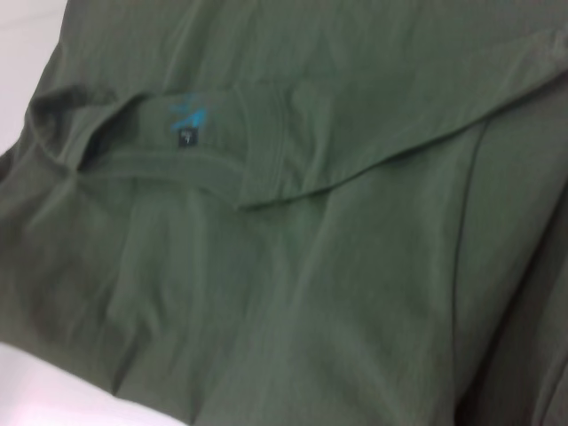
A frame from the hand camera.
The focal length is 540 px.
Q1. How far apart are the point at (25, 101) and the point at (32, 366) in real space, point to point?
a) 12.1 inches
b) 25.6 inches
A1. a)

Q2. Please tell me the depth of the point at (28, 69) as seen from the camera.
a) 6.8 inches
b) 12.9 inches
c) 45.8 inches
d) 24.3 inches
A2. d)

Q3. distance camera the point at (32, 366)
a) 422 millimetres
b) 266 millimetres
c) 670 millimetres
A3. a)

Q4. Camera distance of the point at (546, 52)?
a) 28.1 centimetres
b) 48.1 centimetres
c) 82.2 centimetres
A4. a)

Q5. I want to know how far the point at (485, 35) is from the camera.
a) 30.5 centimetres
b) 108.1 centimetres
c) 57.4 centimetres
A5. a)

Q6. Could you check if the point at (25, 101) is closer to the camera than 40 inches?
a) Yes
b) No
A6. a)

